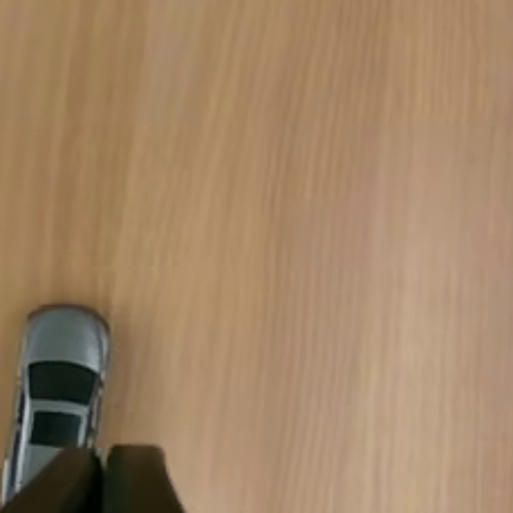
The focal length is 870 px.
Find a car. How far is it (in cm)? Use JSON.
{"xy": [63, 350], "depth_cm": 26.0}
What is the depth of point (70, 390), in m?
0.26
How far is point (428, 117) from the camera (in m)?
0.30
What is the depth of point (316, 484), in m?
0.28
